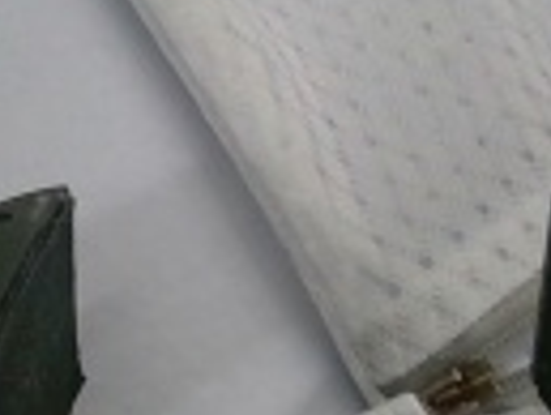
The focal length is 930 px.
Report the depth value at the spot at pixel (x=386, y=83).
17.6 cm
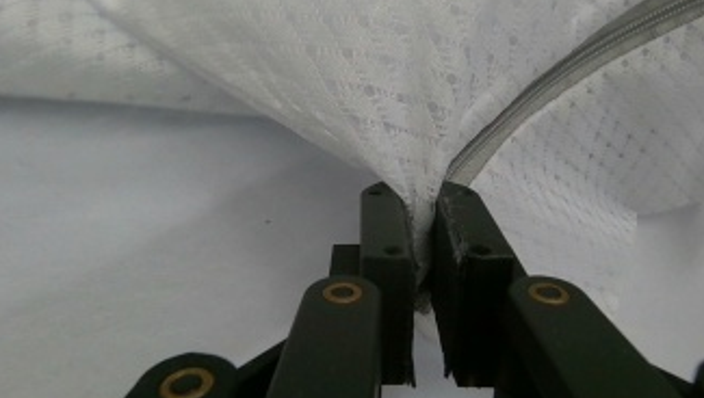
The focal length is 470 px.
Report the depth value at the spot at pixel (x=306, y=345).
6.3 cm
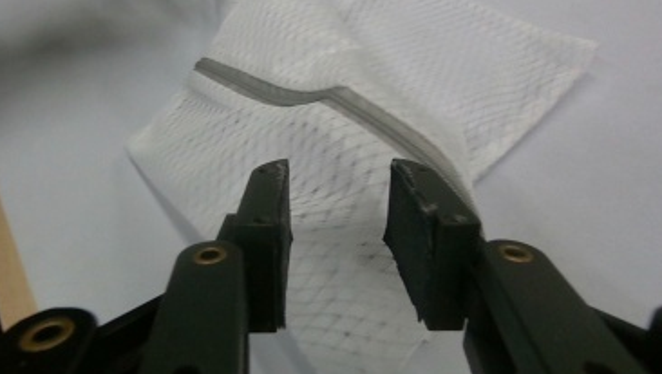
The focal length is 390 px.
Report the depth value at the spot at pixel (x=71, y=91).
30.2 cm
